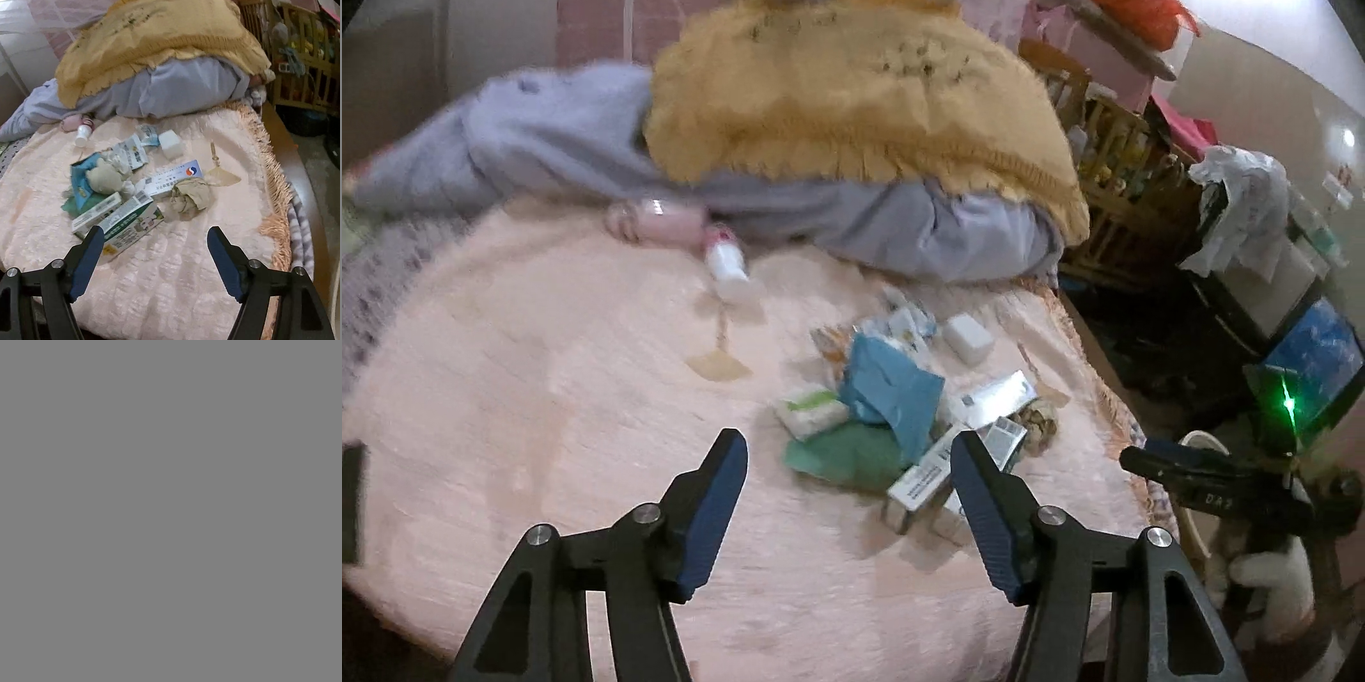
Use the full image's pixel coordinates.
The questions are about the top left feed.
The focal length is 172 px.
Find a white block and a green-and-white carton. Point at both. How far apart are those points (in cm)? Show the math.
White block: at (170, 142), depth ≈ 32.2 cm
Green-and-white carton: at (129, 224), depth ≈ 23.1 cm
Difference in the image plane ≈ 15.0 cm
Depth difference = 32.2 - 23.1 = 9.1 cm
Total distance = √(difference in the image plane² + depth difference²) = √(15.0² + 9.1²) = 17.5 cm
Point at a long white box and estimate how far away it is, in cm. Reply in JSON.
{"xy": [97, 211], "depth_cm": 26.1}
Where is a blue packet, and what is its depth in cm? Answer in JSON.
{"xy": [80, 179], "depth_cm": 27.4}
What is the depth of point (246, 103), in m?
0.32
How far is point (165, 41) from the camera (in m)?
0.29
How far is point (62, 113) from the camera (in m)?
0.59
